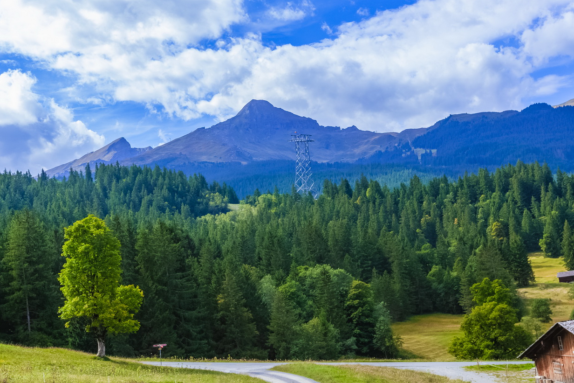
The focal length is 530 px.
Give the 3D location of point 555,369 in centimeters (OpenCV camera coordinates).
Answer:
(2421, 1619, 4907)

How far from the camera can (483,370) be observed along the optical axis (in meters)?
57.0

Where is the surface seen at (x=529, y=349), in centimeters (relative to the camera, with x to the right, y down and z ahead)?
(2266, 1487, 5083)

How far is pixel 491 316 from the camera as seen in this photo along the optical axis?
238 feet

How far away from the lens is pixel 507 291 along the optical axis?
79.7 m

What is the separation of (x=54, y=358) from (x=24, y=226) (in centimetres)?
2360

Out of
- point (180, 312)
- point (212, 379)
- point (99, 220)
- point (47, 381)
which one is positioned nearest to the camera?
point (47, 381)

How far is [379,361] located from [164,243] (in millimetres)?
31573

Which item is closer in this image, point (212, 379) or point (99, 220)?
point (212, 379)

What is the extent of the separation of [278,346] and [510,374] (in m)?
30.5

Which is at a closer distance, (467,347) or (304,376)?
(304,376)

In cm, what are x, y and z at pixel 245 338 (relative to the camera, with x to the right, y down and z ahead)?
(-580, 2057, 7323)

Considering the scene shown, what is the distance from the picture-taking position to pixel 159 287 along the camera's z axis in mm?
65416

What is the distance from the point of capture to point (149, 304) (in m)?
64.6

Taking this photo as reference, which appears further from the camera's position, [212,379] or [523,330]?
[523,330]

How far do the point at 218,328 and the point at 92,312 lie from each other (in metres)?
29.0

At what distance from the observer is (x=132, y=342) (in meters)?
63.1

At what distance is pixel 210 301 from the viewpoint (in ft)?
241

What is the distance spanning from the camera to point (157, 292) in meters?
67.2

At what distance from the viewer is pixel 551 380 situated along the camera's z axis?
48843 millimetres

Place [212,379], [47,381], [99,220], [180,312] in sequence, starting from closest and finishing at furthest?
1. [47,381]
2. [212,379]
3. [99,220]
4. [180,312]

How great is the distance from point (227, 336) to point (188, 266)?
12.3 meters

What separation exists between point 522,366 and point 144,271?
4568cm
